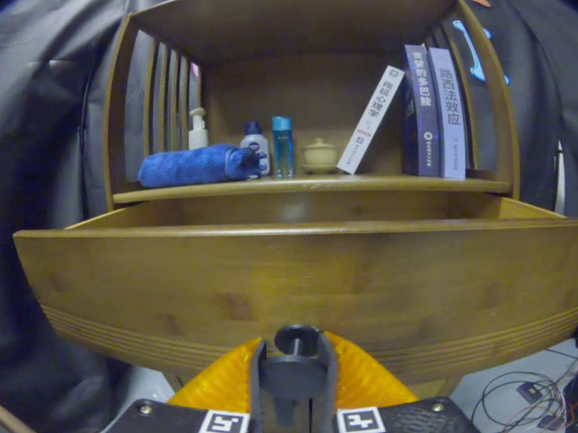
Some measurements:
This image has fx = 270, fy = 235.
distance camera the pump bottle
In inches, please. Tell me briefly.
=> 21.4 in.
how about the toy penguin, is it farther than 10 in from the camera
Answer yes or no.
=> I can't tell, because I don't see any toy penguin.
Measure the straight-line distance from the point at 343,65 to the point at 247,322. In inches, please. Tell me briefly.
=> approx 26.5 in
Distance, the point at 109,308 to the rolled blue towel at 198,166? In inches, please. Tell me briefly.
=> About 10.1 in apart.
